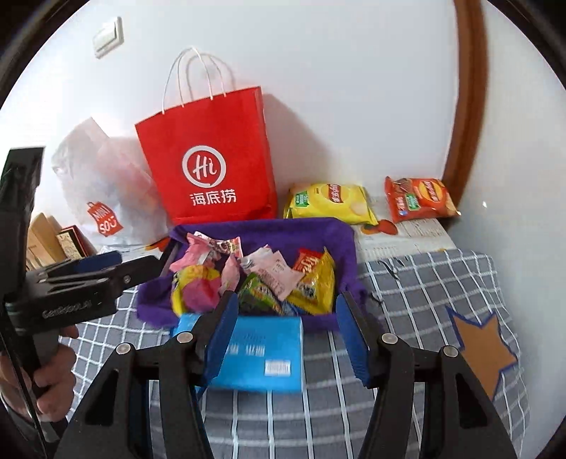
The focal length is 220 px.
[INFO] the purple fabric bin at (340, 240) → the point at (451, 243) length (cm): 26.3
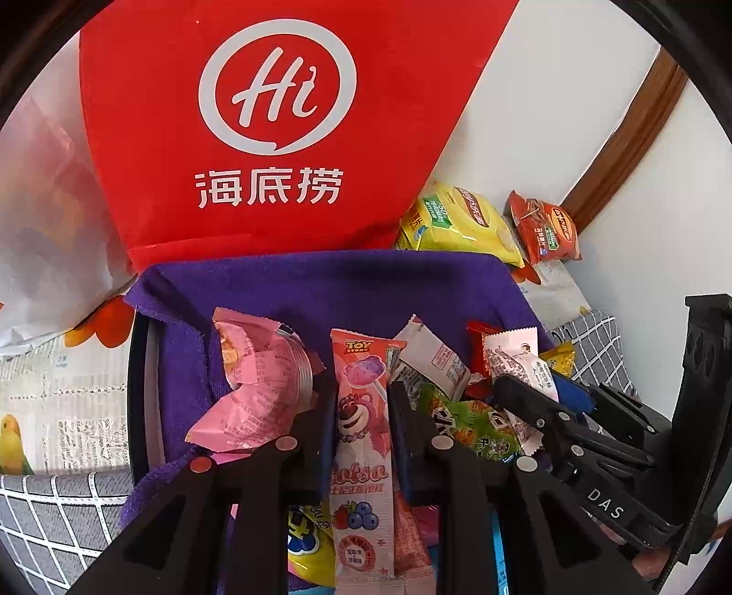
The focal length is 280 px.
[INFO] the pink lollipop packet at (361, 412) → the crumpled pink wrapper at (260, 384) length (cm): 5.1
